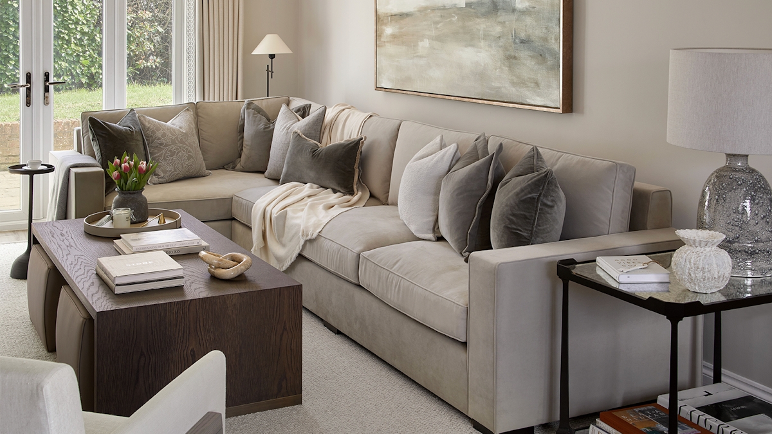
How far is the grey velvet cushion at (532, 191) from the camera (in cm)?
265.0
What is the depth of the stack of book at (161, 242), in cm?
298.0
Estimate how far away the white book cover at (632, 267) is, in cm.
215.6
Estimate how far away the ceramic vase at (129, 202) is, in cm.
338.5
